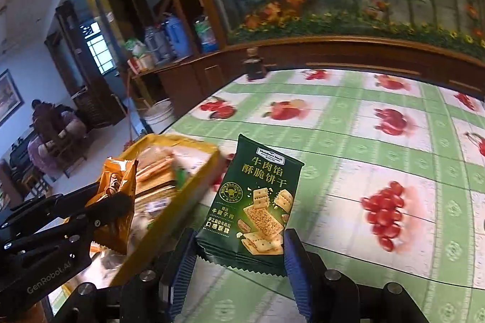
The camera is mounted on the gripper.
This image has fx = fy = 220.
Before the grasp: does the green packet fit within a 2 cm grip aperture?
No
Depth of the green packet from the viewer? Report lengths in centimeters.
11.2 cm
